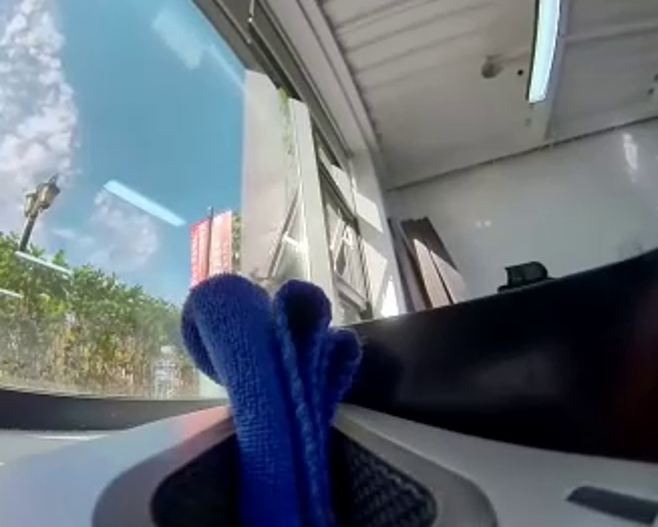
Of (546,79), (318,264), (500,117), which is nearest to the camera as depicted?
(318,264)

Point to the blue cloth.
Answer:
[278,441]

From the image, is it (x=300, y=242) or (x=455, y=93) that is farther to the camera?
(x=455, y=93)

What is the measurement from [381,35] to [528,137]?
235.3 cm

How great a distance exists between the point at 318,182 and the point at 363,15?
146.6 cm

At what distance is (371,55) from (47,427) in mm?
2956

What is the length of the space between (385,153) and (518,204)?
1649 millimetres

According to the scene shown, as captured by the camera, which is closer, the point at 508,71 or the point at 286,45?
the point at 286,45

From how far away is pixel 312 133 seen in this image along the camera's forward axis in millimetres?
2007

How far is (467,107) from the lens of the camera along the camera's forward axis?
2934 mm

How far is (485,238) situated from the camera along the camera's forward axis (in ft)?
10.767

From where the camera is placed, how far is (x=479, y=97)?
2816 millimetres

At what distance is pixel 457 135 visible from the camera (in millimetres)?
3317

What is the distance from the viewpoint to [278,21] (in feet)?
5.370

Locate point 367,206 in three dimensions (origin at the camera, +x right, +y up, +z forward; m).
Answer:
(0.350, 0.518, 2.735)

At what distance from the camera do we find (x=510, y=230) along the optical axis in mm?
3216

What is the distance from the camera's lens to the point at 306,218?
1726 millimetres

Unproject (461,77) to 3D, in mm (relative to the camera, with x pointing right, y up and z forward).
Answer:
(1316, 1762, 2581)
